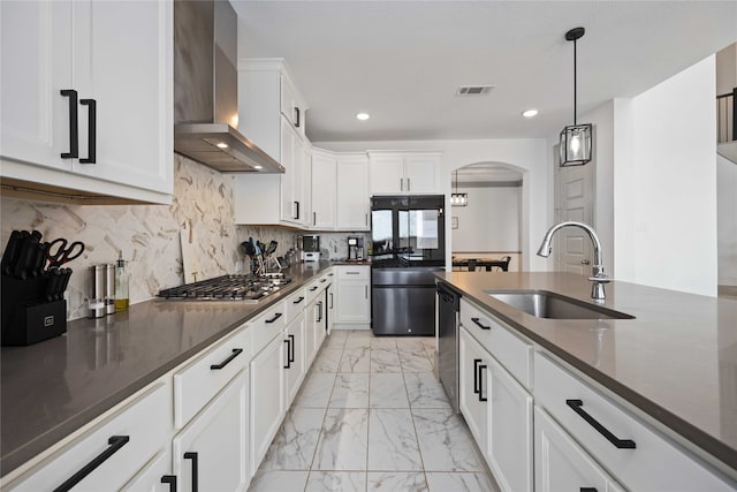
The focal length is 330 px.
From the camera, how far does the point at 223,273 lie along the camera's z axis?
251cm

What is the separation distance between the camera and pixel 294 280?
246 centimetres

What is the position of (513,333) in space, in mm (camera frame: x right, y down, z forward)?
(550, 333, 1254)

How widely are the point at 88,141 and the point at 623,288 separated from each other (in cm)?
252

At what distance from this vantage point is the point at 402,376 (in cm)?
290

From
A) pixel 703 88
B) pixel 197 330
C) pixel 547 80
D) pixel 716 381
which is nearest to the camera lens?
pixel 716 381

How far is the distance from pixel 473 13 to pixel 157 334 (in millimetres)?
2603

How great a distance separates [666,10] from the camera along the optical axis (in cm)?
226

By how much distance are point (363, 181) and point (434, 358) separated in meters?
2.51

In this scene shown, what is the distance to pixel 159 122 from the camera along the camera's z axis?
116 centimetres

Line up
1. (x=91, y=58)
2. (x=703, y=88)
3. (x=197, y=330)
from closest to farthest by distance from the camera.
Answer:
(x=91, y=58)
(x=197, y=330)
(x=703, y=88)

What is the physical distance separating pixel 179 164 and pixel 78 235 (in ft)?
2.69

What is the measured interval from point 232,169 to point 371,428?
2.05 metres

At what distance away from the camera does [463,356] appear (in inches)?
78.3

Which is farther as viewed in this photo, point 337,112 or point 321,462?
point 337,112

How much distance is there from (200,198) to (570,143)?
2572 mm

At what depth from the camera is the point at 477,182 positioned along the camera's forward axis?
859cm

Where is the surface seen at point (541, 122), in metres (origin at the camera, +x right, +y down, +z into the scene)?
(2.25, -1.60, 4.28)

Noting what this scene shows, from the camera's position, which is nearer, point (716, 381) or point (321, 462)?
point (716, 381)

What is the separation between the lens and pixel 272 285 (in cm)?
209

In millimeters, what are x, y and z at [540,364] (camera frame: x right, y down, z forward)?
(540, 372, 1034)

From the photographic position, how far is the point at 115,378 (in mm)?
722

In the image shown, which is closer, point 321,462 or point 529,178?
point 321,462
